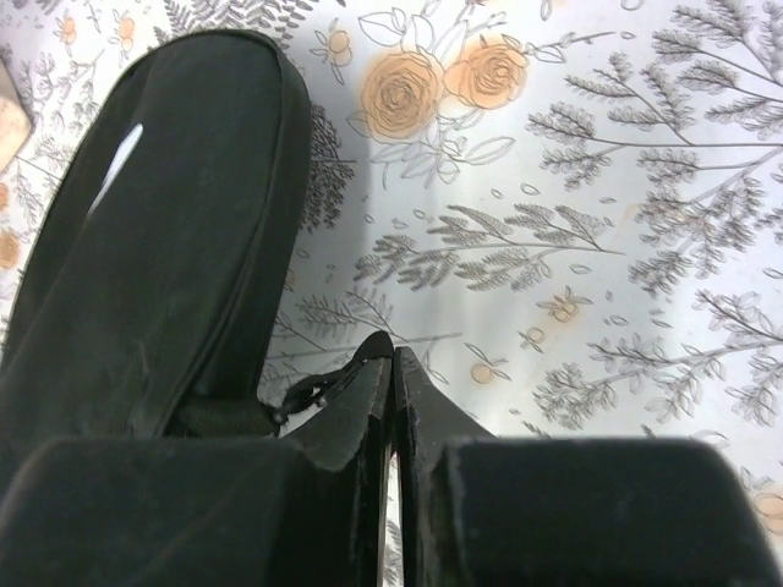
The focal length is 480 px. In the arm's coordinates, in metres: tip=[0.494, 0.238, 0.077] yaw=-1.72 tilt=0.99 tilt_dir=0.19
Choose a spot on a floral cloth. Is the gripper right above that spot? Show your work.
Floral cloth: pixel (545, 202)
Going straight down, the gripper lands at: (456, 349)
Offset right in the image ≈ 0.038 m
Offset up in the image ≈ 0.058 m
Image right, in the arm's axes = (cos(yaw), sin(yaw)) = (cos(-1.72), sin(-1.72)) = (-0.149, -0.989)
Image up, in the arm's axes = (-sin(yaw), cos(yaw)) = (0.989, -0.149)
Move = offset right · image right + offset up · image up = 0.038 · (-0.149, -0.989) + 0.058 · (0.989, -0.149) = (0.052, -0.046) m
Target = tip + move = (0.494, 0.238) + (0.052, -0.046) = (0.546, 0.192) m
Length of the move = √(0.052² + (-0.046)²) = 0.069 m
Lined up (within 0.02 m)? 0.069 ≥ 0.02, so no
